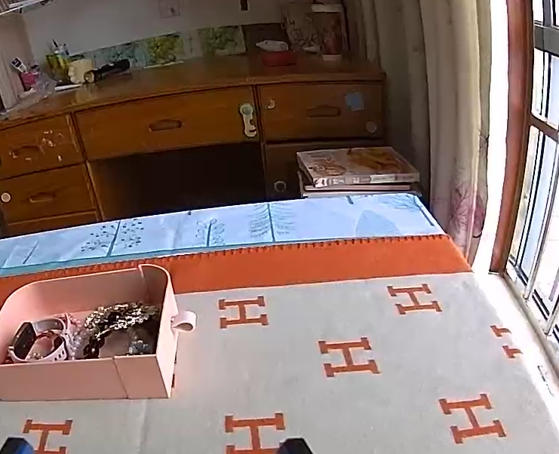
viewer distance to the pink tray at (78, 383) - 33.6 centimeters.
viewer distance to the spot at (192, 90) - 115.1 centimeters.
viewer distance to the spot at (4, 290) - 50.1 centimeters.
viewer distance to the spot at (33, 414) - 32.9 centimeters.
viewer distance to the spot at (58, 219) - 130.8 centimeters.
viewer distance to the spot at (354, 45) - 138.8 centimeters.
